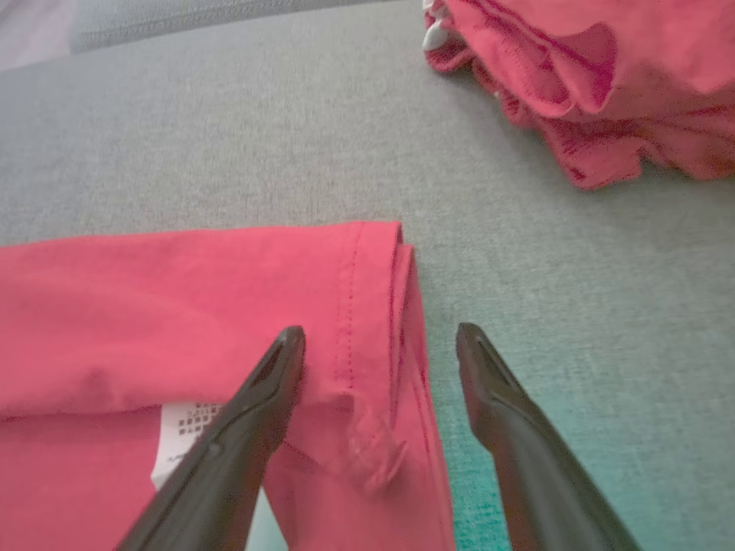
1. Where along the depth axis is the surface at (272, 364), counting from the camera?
Close to 9.1 centimeters.
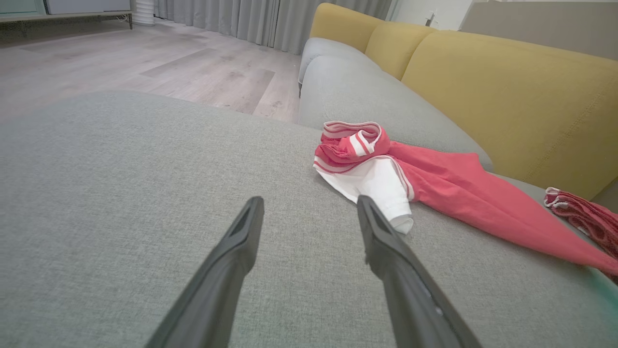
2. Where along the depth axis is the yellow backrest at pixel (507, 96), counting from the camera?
Close to 74.0 centimeters.
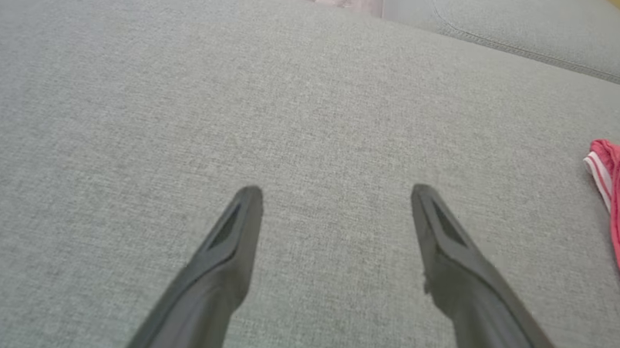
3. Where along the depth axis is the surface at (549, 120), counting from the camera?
Close to 27.5 centimeters.
